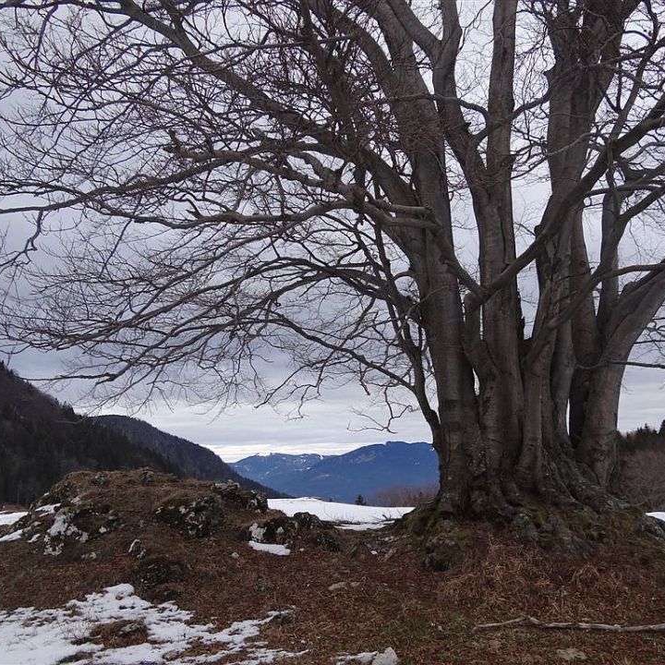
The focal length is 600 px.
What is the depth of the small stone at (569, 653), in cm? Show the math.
Edge pixels: (556, 656), (585, 653)
Real size ≈ 17.5 cm
Size in pixels = sqrt((585 - 556)^2 + (656 - 653)^2) = 29 px
Distance = focal length * real size / size in pixels = 600 * 17.5 / 29 = 362.1 cm
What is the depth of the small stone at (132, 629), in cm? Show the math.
Edge pixels: (117, 632), (147, 628)
Real size ≈ 21.8 cm
Size in pixels = sqrt((147 - 117)^2 + (632 - 628)^2) = 30 px
Distance = focal length * real size / size in pixels = 600 * 21.8 / 30 = 436.0 cm
